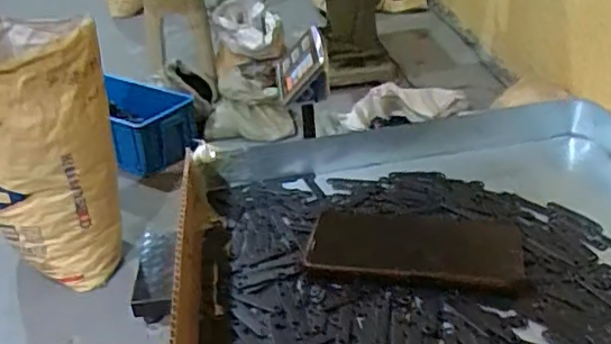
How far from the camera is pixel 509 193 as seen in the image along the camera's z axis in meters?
0.581

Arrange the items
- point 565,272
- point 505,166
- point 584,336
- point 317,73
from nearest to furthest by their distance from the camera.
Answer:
1. point 584,336
2. point 565,272
3. point 505,166
4. point 317,73

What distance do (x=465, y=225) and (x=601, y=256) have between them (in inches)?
4.08

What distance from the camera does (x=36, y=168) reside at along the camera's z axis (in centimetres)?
161.0

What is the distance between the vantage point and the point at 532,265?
0.485 m

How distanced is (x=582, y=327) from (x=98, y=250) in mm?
1528

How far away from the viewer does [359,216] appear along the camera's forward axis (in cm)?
56.0

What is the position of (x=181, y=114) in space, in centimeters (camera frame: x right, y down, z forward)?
(-43.6, -20.3, 227.7)

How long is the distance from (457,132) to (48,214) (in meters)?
1.321

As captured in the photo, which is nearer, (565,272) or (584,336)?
(584,336)

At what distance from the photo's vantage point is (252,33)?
2.510m

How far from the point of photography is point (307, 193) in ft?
1.979

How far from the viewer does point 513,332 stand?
443 millimetres

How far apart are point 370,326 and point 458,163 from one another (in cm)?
23.6

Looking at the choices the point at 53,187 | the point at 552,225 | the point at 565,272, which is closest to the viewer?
the point at 565,272

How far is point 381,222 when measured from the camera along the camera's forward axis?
0.548m

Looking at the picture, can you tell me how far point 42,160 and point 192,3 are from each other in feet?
3.884

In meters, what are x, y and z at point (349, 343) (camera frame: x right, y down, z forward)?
(0.030, 0.117, 0.440)

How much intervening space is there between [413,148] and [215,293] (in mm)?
249

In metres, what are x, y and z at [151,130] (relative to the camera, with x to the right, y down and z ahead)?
(-0.557, -0.148, 2.338)

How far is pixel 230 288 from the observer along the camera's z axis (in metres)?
0.499

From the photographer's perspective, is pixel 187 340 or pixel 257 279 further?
pixel 257 279
